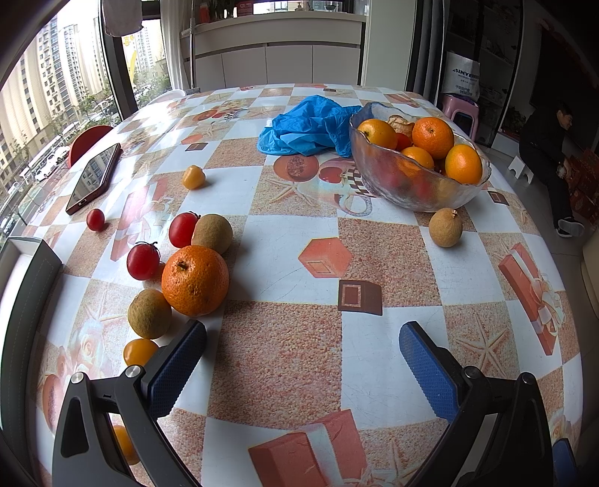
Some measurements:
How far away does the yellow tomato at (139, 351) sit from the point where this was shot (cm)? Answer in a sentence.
The yellow tomato at (139, 351) sits about 8.7 cm away.
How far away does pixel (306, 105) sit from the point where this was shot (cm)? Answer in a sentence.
Pixel (306, 105) sits about 21.3 cm away.
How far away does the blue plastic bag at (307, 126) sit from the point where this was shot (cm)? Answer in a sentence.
The blue plastic bag at (307, 126) sits about 20.0 cm away.
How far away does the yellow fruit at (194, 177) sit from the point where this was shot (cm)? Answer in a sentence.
The yellow fruit at (194, 177) sits about 17.6 cm away.
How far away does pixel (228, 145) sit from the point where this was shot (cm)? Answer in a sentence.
Pixel (228, 145) sits about 23.3 cm away.
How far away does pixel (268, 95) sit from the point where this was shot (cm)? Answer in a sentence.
Pixel (268, 95) sits about 36.1 cm away.
